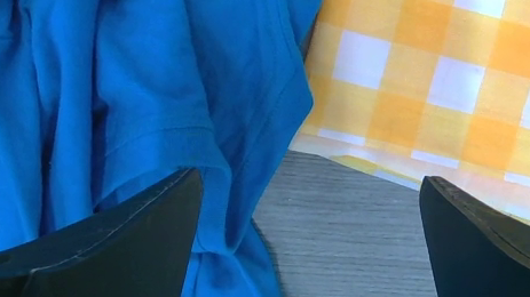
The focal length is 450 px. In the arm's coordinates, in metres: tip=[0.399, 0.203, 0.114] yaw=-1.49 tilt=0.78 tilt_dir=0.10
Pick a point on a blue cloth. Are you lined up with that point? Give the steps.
Blue cloth: pixel (120, 78)
Spot straight below the gripper: (313, 150)
Error right in the picture ~ -0.079 m
Error up in the picture ~ 0.036 m
Picture right, in the arm's axes = (cos(yaw), sin(yaw)) = (cos(-1.49), sin(-1.49)) = (0.081, -0.997)
Picture up, in the arm's axes = (-sin(yaw), cos(yaw)) = (0.997, 0.081)
Move = error right * picture right + error up * picture up = -0.079 * (0.081, -0.997) + 0.036 * (0.997, 0.081) = (0.029, 0.082) m
Goal = tip + move = (0.399, 0.203) + (0.029, 0.082) = (0.428, 0.285) m
Length of the move = sqrt(0.029**2 + 0.082**2) = 0.087 m
Lined up (within 0.02 m)? 0.087 >= 0.02, so no
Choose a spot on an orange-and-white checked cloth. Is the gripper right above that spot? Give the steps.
Orange-and-white checked cloth: pixel (496, 47)
Spot straight below the gripper: (313, 150)
Error right in the picture ~ 0.094 m
Error up in the picture ~ 0.054 m
Picture right, in the arm's axes = (cos(yaw), sin(yaw)) = (cos(-1.49), sin(-1.49)) = (0.081, -0.997)
Picture up, in the arm's axes = (-sin(yaw), cos(yaw)) = (0.997, 0.081)
Move = error right * picture right + error up * picture up = 0.094 * (0.081, -0.997) + 0.054 * (0.997, 0.081) = (0.061, -0.089) m
Goal = tip + move = (0.399, 0.203) + (0.061, -0.089) = (0.460, 0.114) m
Length of the move = sqrt(0.061**2 + (-0.089)**2) = 0.108 m
Lined up (within 0.02 m)? 0.108 >= 0.02, so no
